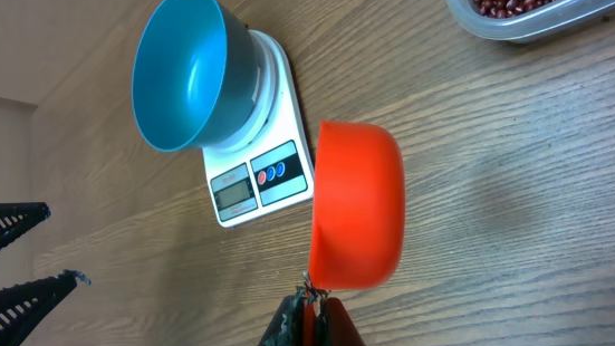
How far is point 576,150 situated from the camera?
0.246 metres

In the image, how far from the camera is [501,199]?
272 millimetres

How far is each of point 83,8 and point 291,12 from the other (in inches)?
18.34

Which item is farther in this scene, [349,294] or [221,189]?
[221,189]

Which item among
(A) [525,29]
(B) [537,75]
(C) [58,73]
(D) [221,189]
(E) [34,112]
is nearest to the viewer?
(A) [525,29]

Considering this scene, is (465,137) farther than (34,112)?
No

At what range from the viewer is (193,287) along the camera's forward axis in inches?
19.51

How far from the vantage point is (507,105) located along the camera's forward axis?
276 mm

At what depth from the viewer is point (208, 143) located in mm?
378

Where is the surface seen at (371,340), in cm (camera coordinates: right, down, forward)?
(5.9, 15.6, 33.0)

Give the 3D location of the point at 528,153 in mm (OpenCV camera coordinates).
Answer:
(165, -15, 264)

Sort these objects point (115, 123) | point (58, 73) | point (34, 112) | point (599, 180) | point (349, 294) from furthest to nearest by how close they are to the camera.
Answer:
point (34, 112), point (58, 73), point (115, 123), point (349, 294), point (599, 180)

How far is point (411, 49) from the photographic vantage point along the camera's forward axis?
1.074ft

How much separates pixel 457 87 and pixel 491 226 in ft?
0.384

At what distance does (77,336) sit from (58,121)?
0.472 meters

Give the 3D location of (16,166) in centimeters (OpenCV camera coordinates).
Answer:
(-70.6, -1.4, 89.8)

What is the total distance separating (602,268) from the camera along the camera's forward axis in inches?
9.12

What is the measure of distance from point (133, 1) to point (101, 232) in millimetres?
419

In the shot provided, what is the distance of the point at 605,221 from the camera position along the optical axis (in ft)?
0.763

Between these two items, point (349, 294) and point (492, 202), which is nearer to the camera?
point (492, 202)

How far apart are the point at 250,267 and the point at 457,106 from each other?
28.8 centimetres

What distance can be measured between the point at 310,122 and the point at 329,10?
0.393 feet

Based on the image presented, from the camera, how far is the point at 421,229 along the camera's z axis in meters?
0.309
